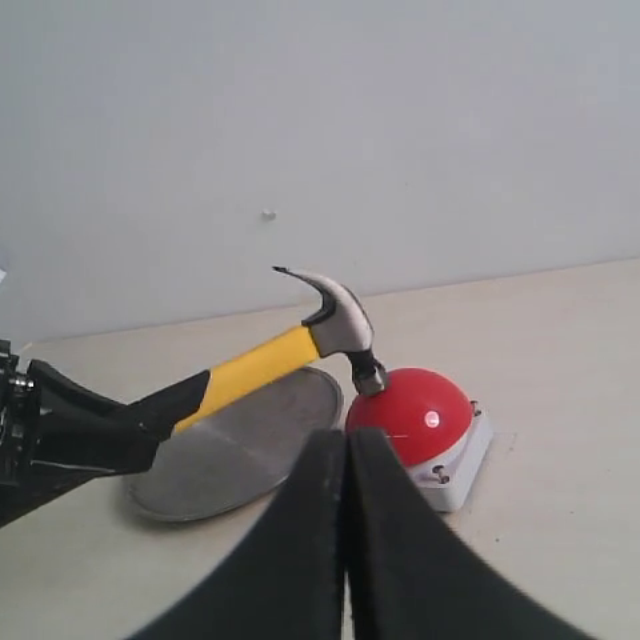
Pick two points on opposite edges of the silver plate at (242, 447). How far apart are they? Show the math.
Physical size: about 19.0 cm
Edge pixels: (136, 510), (342, 397)
Apparent size = sqrt((342 - 136)^2 + (510 - 397)^2) = 235 px
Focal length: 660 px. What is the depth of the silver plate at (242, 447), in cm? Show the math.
Depth = focal length * physical size / apparent size = 660 * 19.0 / 235 = 53.4 cm
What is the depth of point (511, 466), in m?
0.448
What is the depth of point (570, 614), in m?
0.337
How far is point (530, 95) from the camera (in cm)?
62.4
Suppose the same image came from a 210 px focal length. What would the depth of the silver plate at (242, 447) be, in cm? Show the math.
Depth = focal length * physical size / apparent size = 210 * 19.0 / 235 = 17.0 cm
